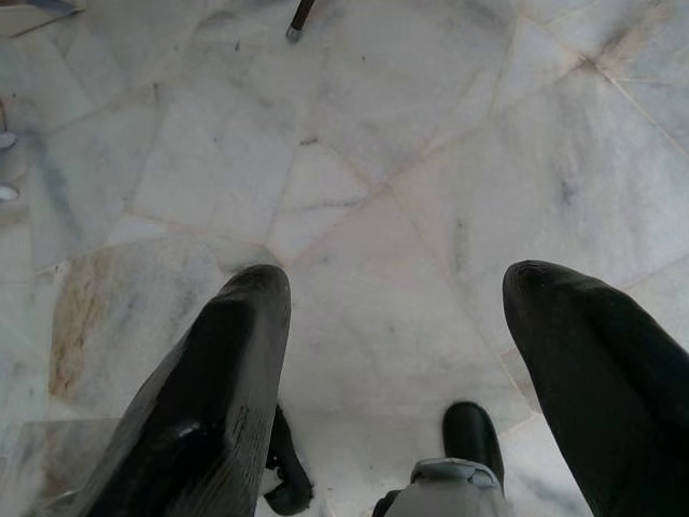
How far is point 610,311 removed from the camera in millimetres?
67

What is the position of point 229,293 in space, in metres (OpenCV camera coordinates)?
(-0.020, 0.007, 0.075)

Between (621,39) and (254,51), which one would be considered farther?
(254,51)

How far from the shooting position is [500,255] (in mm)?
668

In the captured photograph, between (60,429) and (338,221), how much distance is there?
0.664 meters

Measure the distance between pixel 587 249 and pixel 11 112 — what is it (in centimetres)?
126.3

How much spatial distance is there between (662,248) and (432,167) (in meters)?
0.362

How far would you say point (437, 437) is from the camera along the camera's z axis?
0.634 meters

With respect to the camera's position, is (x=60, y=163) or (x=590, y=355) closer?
(x=590, y=355)

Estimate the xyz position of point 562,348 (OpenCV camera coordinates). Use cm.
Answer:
(3.9, 1.7, 7.5)

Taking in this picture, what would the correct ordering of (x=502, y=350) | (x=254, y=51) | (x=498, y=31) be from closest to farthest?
1. (x=502, y=350)
2. (x=498, y=31)
3. (x=254, y=51)

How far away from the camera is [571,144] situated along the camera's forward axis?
0.684 metres

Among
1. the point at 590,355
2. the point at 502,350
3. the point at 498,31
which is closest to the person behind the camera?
the point at 590,355

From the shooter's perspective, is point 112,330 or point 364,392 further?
point 112,330

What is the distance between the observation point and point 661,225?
0.631m

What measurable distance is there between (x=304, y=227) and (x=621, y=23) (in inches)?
25.04

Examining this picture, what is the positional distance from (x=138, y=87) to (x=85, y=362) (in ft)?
1.929

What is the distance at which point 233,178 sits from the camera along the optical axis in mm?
829

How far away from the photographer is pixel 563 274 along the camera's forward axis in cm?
8.2

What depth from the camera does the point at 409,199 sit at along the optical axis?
0.724 meters

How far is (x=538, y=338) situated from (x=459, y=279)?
0.607 meters

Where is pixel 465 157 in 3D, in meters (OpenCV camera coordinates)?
(0.205, -0.158, 0.718)

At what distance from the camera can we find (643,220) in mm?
638
